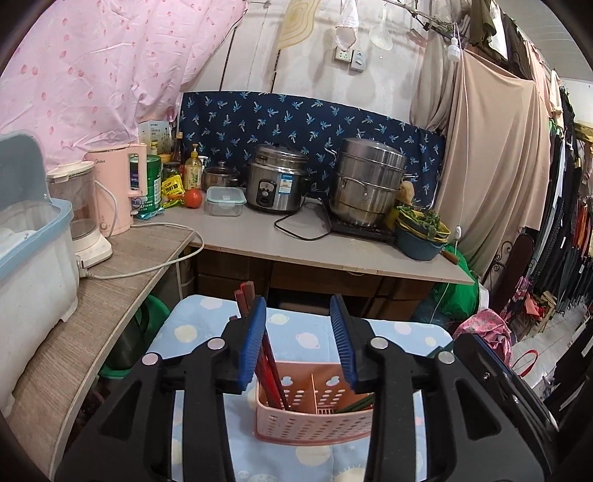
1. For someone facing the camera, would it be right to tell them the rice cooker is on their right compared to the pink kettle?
no
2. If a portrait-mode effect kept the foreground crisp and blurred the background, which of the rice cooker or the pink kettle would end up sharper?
the pink kettle
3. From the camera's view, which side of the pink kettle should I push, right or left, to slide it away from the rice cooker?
right
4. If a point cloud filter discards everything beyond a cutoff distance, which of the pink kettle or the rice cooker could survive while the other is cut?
the pink kettle
